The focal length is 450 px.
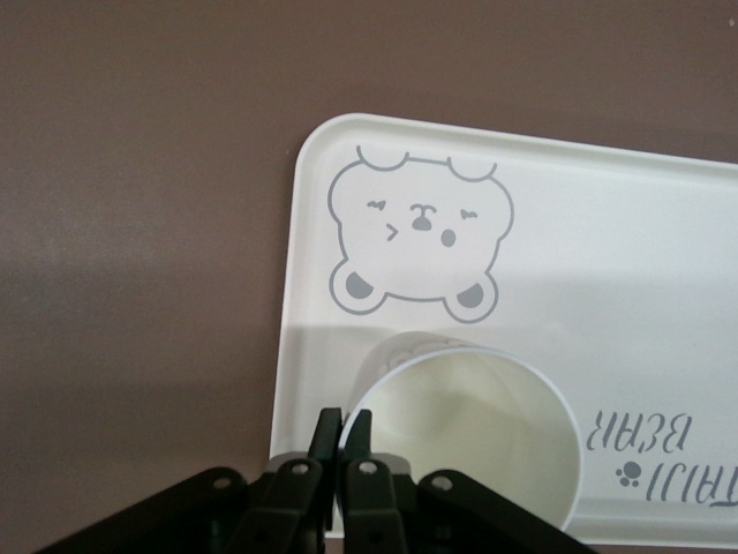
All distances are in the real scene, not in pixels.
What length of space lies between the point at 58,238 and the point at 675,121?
13.79 inches

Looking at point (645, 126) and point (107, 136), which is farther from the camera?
point (645, 126)

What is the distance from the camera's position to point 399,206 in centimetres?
24.3

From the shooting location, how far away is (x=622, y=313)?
0.851ft

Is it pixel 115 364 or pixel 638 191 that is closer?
pixel 115 364

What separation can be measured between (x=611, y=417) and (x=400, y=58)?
0.238 meters

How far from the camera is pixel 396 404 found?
21.9 centimetres

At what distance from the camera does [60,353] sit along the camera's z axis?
22.8 cm

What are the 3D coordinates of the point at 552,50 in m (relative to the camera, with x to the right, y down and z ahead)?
(0.103, -0.133, 0.254)

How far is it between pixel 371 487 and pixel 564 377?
0.605 ft

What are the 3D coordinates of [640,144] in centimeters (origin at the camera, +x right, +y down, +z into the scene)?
(15.7, -8.1, 26.0)

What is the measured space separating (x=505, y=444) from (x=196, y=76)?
23.8cm

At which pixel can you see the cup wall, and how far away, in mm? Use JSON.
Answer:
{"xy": [484, 427], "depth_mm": 210}

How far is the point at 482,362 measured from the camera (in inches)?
8.48

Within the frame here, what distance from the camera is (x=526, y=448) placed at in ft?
0.605

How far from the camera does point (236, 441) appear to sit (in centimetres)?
23.9

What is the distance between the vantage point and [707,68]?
0.264 metres

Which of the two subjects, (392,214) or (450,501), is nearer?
(450,501)
